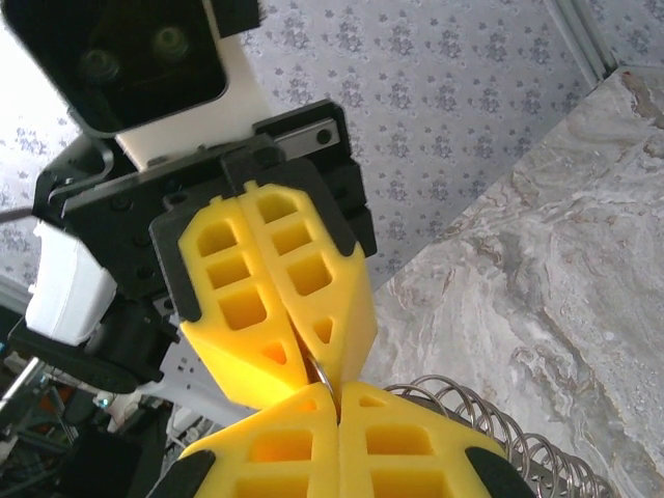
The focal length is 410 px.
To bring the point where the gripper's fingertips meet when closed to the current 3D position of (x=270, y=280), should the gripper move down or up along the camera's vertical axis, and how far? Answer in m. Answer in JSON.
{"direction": "up", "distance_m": 0.027}

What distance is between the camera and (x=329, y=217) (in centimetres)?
11.6

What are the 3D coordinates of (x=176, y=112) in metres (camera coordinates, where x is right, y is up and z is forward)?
(-0.046, 0.040, 0.118)

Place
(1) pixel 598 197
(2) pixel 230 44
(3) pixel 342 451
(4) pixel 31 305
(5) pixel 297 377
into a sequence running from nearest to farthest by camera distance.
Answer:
(3) pixel 342 451 < (5) pixel 297 377 < (2) pixel 230 44 < (4) pixel 31 305 < (1) pixel 598 197

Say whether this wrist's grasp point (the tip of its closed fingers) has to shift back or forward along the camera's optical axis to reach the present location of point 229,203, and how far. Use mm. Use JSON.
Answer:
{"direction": "forward", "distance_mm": 27}

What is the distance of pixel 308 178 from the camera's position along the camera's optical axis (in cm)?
12.5

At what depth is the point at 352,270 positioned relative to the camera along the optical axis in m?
0.11

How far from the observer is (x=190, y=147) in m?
0.14

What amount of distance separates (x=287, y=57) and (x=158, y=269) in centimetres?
58.6

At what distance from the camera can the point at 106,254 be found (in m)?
0.14

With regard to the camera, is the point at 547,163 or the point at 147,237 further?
the point at 547,163

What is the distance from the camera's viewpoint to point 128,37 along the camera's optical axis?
98 millimetres

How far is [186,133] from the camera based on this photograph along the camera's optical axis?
133mm

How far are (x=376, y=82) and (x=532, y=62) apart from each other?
0.957ft

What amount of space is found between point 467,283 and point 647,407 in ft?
0.96

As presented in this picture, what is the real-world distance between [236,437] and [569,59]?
88.2 centimetres

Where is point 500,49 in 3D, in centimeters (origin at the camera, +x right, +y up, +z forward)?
(29.1, 34.9, 69.9)

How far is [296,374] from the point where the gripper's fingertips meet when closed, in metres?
0.01

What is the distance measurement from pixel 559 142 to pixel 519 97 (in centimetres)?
12.6

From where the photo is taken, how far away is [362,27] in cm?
64.4

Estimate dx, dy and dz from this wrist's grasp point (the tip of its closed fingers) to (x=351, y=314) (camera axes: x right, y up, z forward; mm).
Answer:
(3, 19, 7)

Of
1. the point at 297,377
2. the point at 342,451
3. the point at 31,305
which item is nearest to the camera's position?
the point at 342,451

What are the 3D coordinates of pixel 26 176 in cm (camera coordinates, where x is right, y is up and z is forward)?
(-50.0, 11.8, 65.3)

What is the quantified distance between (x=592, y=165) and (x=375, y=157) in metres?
0.35

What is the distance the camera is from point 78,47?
9.4cm

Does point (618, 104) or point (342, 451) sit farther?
point (618, 104)

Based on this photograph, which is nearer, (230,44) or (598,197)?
(230,44)
